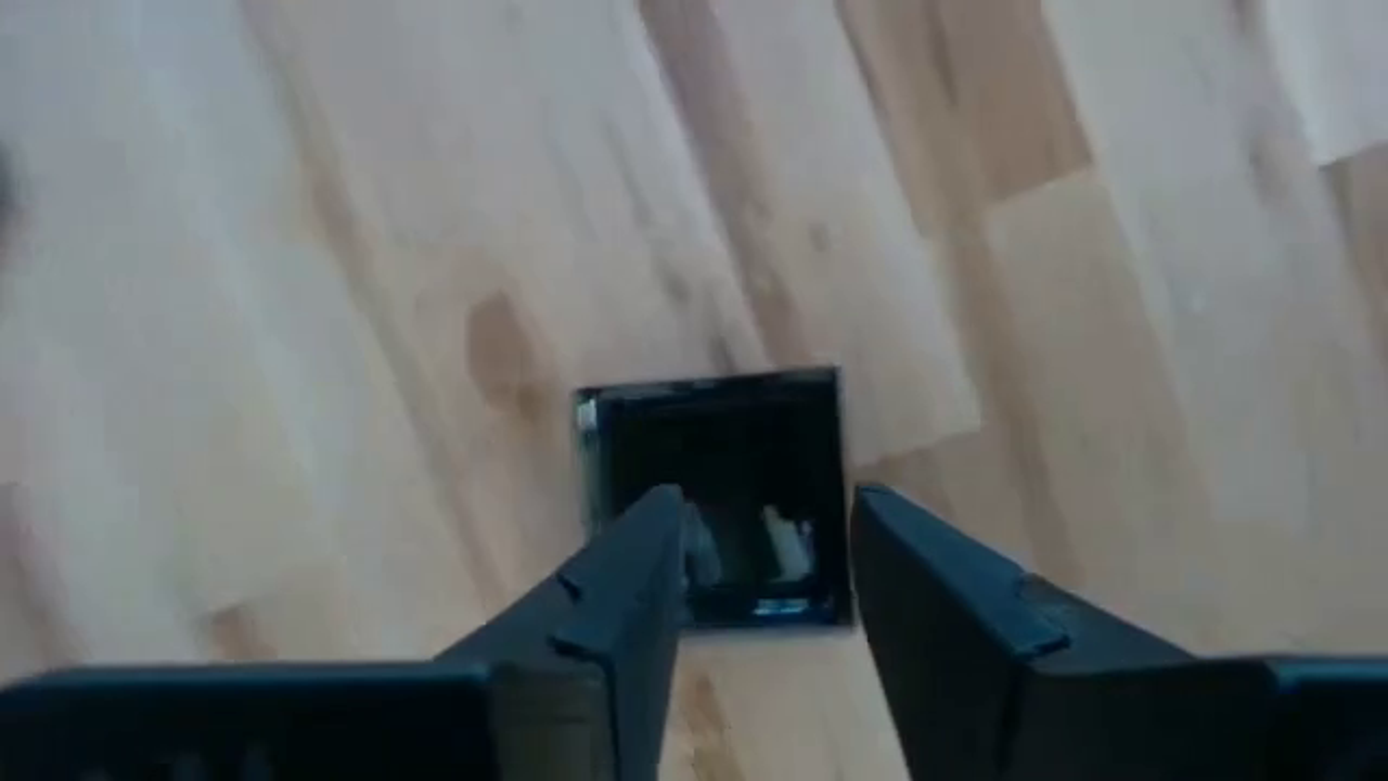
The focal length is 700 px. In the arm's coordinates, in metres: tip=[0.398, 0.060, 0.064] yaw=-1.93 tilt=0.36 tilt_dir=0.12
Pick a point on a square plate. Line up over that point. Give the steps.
Square plate: pixel (716, 489)
Spot straight below the gripper: (793, 461)
Offset right in the image ≈ -0.019 m
Offset up in the image ≈ -0.007 m
Image right, in the arm's axes = (cos(yaw), sin(yaw)) = (cos(-1.93), sin(-1.93)) = (-0.352, -0.936)
Image up, in the arm's axes = (-sin(yaw), cos(yaw)) = (0.936, -0.352)
Move = offset right × image right + offset up × image up = -0.019 × (-0.352, -0.936) + (-0.007) × (0.936, -0.352) = (0.000, 0.020) m
New position = tip + move = (0.398, 0.060) + (0.000, 0.020) = (0.398, 0.080) m
Length of the move = √(0.000² + 0.020²) = 0.02000 m
Already lined up (within 0.02 m)? 0.02000 ≥ 0.02, so no
